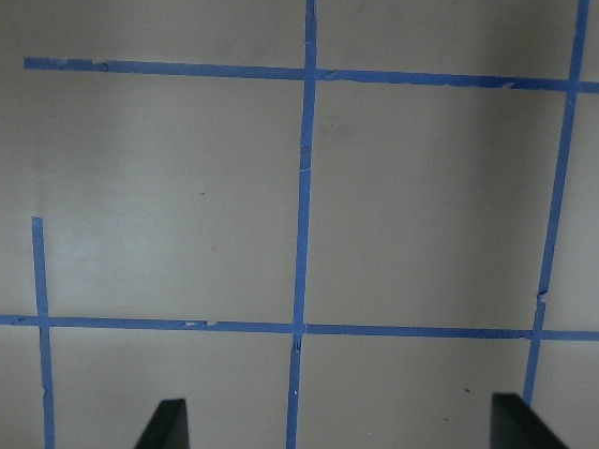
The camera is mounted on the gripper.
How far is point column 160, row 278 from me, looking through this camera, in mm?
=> 477
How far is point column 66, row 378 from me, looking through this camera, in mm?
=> 495
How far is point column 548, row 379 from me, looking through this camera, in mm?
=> 509
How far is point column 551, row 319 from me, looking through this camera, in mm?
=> 496
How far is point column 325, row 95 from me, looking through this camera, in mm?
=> 448
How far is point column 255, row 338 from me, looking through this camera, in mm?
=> 492
